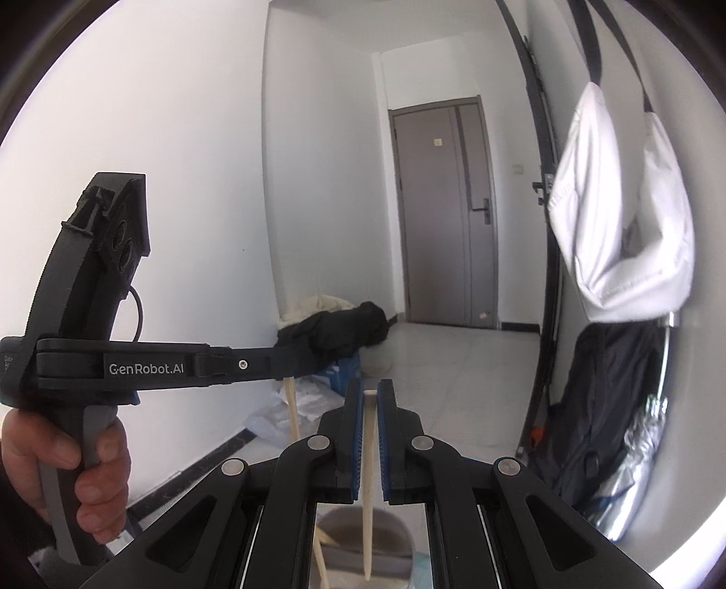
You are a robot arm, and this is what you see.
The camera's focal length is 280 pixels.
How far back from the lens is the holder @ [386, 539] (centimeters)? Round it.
Roughly 22 cm from the viewpoint.
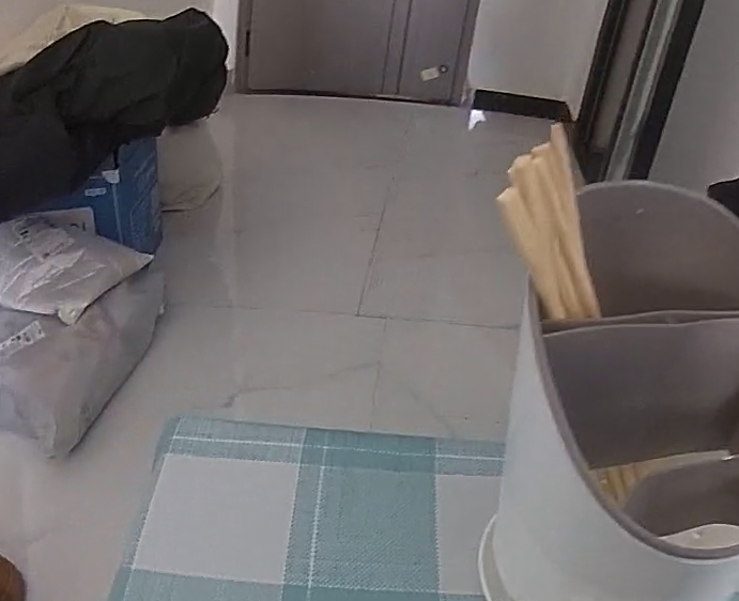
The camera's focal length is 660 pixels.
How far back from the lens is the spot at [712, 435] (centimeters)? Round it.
Roughly 24 cm from the viewpoint.
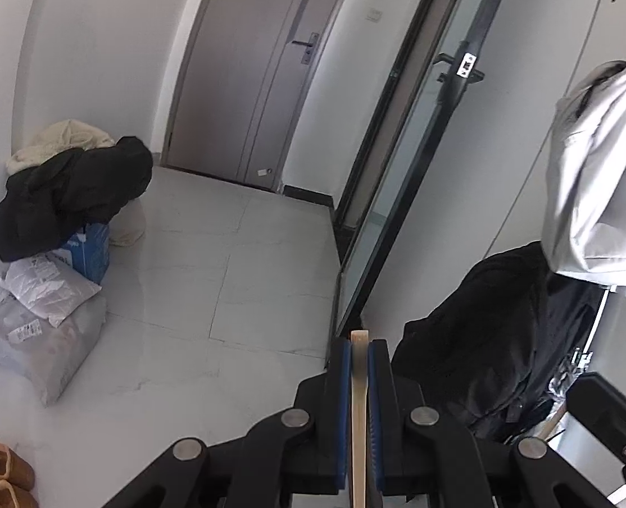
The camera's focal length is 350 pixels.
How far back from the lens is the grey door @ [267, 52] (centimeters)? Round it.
Roughly 191 cm from the viewpoint.
